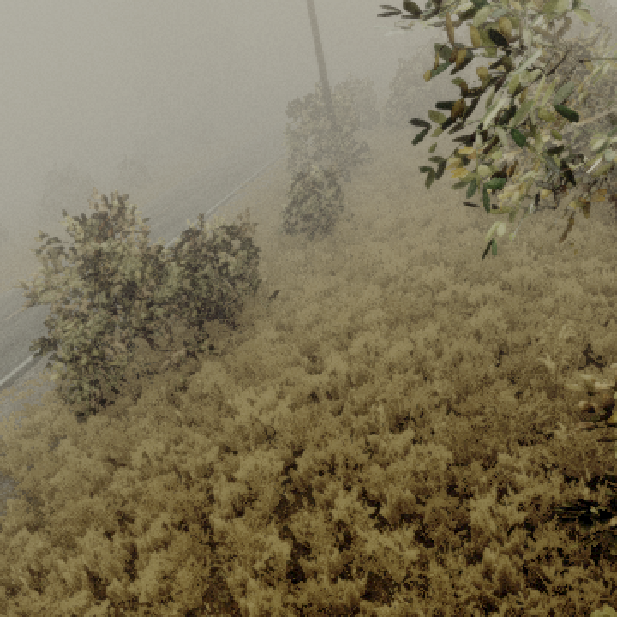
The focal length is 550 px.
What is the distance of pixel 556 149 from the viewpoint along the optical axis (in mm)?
3319

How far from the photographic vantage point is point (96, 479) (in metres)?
8.02

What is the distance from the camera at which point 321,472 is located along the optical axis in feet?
23.9

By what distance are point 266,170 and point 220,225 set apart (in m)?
21.1

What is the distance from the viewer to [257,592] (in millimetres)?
5053

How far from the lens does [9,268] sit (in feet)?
88.5

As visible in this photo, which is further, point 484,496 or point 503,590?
point 484,496

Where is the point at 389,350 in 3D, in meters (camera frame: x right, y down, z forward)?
(1.26, 0.71, 8.92)

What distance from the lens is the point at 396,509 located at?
613cm

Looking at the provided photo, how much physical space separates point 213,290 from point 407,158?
1385 centimetres

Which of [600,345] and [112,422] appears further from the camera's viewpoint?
[112,422]

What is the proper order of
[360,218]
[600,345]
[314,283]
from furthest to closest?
[360,218] → [314,283] → [600,345]

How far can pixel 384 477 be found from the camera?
6282 mm

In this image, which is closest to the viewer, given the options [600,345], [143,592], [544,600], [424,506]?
[544,600]

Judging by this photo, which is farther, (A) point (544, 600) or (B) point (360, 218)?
(B) point (360, 218)

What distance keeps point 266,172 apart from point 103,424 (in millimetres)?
23698

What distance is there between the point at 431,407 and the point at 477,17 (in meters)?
4.97

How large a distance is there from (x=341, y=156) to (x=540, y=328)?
52.4 feet

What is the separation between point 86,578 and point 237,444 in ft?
9.32

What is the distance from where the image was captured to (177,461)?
7630 mm
